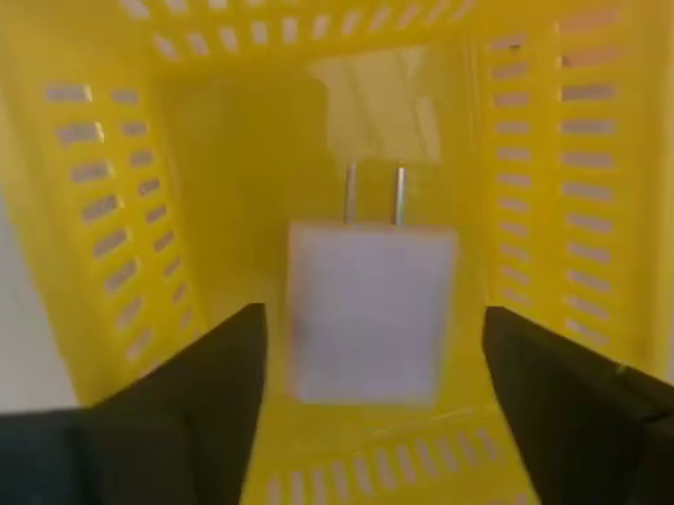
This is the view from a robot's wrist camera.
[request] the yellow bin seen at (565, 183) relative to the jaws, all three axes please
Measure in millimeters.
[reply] Right 45 millimetres; up 32 millimetres; forward 14 millimetres
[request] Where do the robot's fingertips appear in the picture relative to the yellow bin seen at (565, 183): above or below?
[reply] Below
